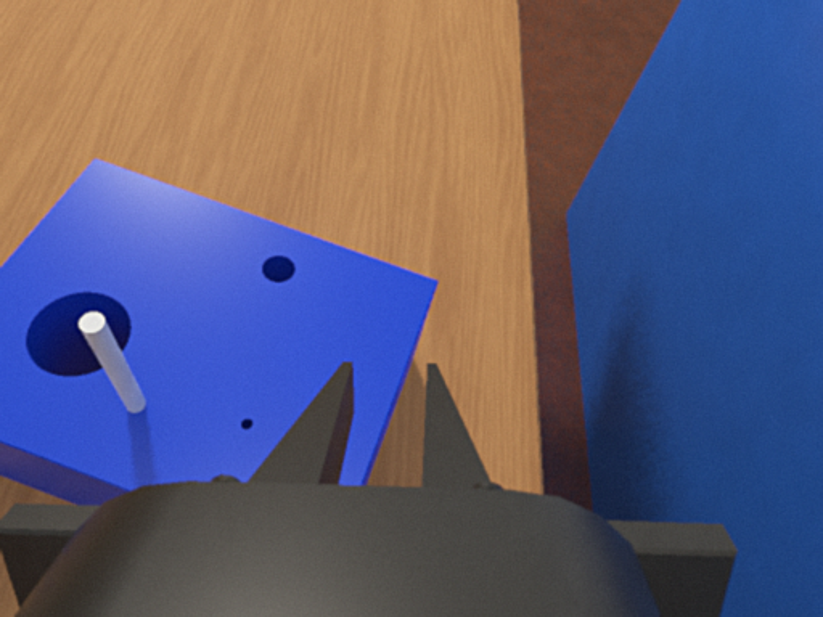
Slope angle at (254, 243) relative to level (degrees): 0
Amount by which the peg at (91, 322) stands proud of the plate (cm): 5.4
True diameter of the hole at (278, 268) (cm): 1.3
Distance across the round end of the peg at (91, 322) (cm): 0.6
